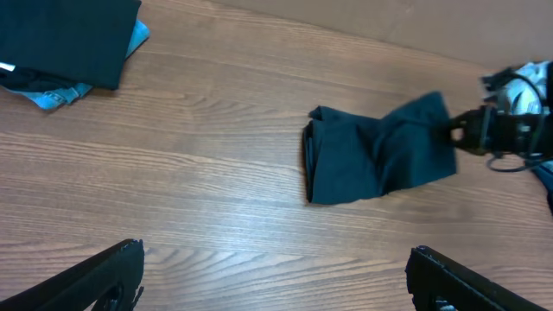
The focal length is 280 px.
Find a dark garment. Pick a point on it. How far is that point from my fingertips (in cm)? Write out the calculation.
Where the fingertips would meet: at (274, 255), depth ≈ 9.5 cm
Dark garment: at (373, 156), depth ≈ 56.4 cm
Forward = object depth − fingertip depth = 56.4 − 9.5 = 46.9 cm
Right of the fingertips ≈ 19.4 cm
Down from the fingertips ≈ -3.3 cm
Total distance = √(forward² + right² + down²) = √(46.9² + 19.4² + (-3.3)²) = 50.9 cm
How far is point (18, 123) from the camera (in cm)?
45.2
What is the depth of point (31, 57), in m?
0.412
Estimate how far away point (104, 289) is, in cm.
7.6
